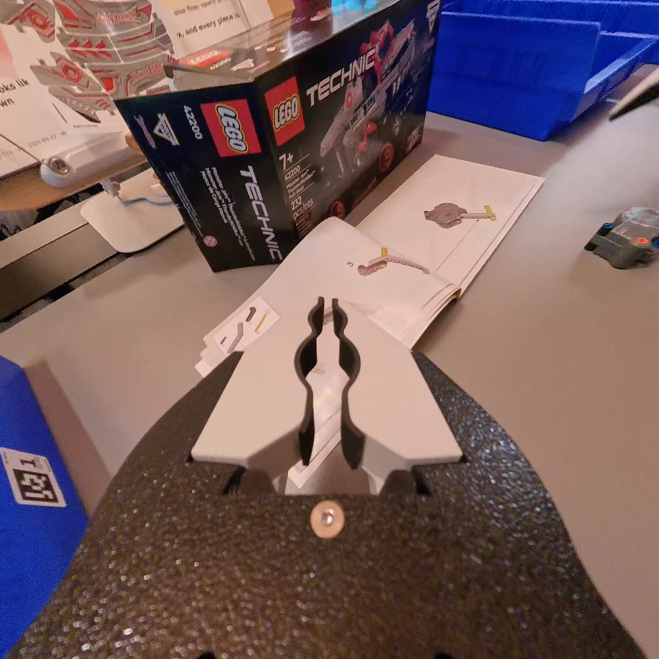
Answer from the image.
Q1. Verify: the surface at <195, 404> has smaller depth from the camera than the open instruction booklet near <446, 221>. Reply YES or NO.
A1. YES

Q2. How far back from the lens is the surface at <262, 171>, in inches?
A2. About 7.9in.

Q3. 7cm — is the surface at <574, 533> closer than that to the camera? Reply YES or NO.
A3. NO

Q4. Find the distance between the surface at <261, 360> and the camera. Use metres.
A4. Roughly 0.093m from the viewpoint.

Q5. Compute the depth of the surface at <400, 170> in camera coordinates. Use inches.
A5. Its depth is about 13.5in.

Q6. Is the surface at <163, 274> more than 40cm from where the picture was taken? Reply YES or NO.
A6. NO

